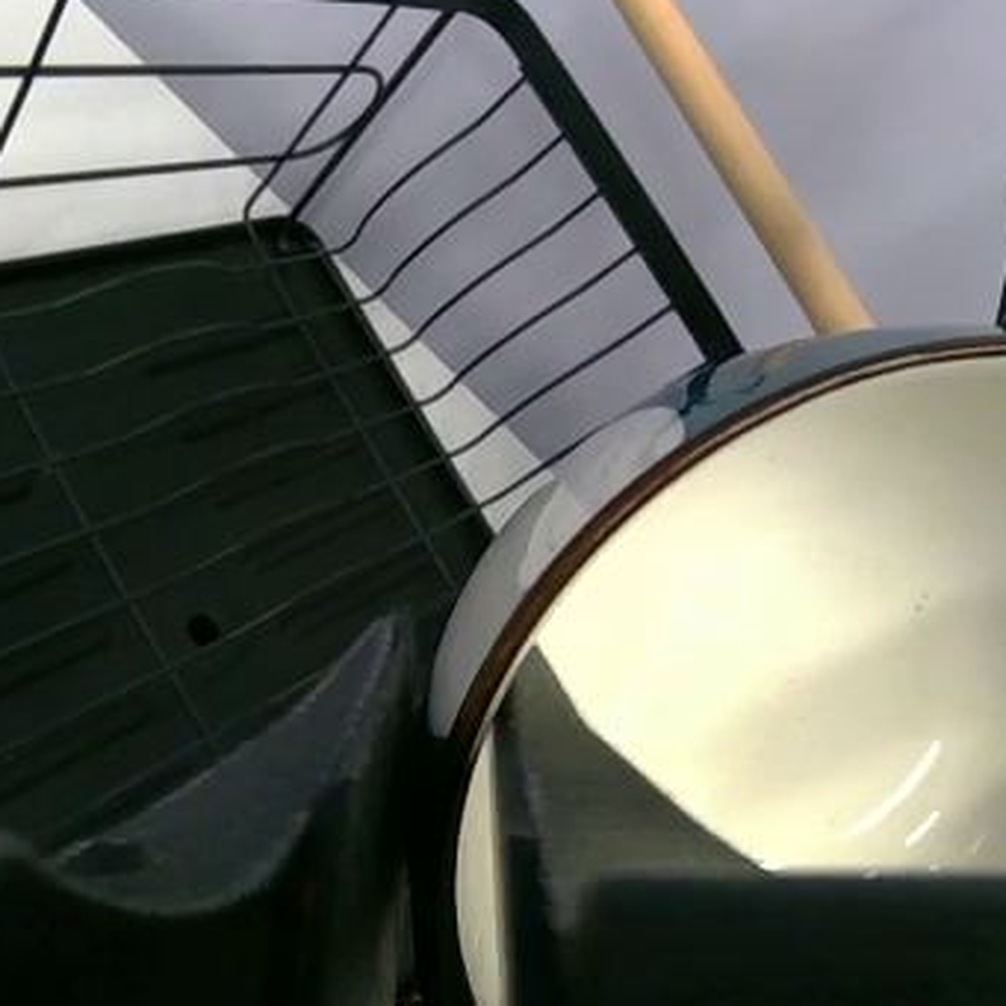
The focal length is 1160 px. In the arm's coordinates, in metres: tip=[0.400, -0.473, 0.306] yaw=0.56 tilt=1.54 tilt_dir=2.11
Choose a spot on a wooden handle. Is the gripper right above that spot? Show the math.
Wooden handle: at (795, 246)
Spot straight below the gripper: (454, 649)
Offset right in the picture ≈ 0.171 m
Offset up in the picture ≈ 0.248 m
Picture right, in the arm's axes = (cos(yaw), sin(yaw)) = (cos(0.56), sin(0.56)) = (0.847, 0.531)
Picture up, in the arm's axes = (-sin(yaw), cos(yaw)) = (-0.531, 0.847)
Move = offset right × picture right + offset up × picture up = 0.171 × (0.847, 0.531) + 0.248 × (-0.531, 0.847) = (0.013, 0.301) m
Target = tip + move = (0.400, -0.473) + (0.013, 0.301) = (0.413, -0.172) m
Length of the move = √(0.013² + 0.301²) = 0.301 m
Lined up (within 0.02 m)? 0.301 ≥ 0.02, so no
